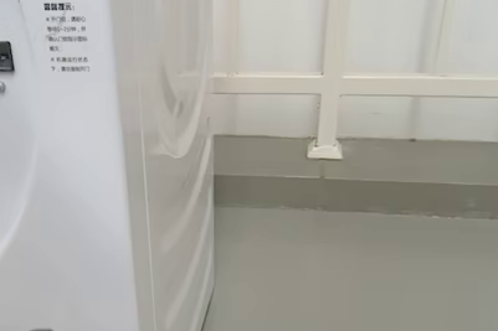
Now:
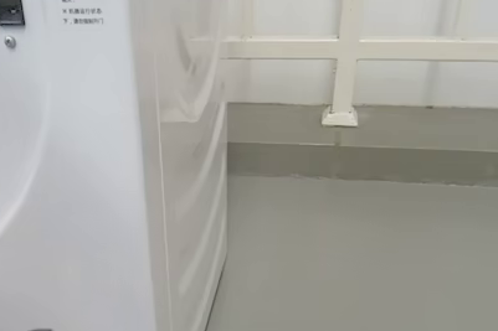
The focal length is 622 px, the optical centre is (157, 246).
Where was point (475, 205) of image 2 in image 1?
[457, 236]
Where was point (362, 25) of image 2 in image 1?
[345, 61]
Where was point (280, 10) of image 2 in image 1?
[265, 46]
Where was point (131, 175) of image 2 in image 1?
[116, 214]
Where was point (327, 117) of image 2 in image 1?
[312, 149]
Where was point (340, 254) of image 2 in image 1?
[325, 285]
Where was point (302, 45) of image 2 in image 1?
[287, 80]
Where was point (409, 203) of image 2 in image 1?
[392, 235]
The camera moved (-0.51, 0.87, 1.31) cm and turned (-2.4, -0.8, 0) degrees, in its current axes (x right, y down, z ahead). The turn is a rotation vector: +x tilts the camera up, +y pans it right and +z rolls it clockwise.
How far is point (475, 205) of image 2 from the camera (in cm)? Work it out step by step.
In image 1: (457, 236)
Lens distortion: small
Without the rotation = (457, 236) rotated by (2.4, 0.8, 0) degrees = (468, 210)
Shift in x = 468 - 475 = -7 px, too small to triangulate
Depth by eye: about 107.1 cm
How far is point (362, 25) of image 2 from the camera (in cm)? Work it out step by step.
In image 1: (345, 61)
Lens distortion: small
Without the rotation = (345, 61) rotated by (2.4, 0.8, 0) degrees = (357, 31)
Shift in y = 31 - 25 = 6 px, too small to triangulate
Depth by eye: about 117.4 cm
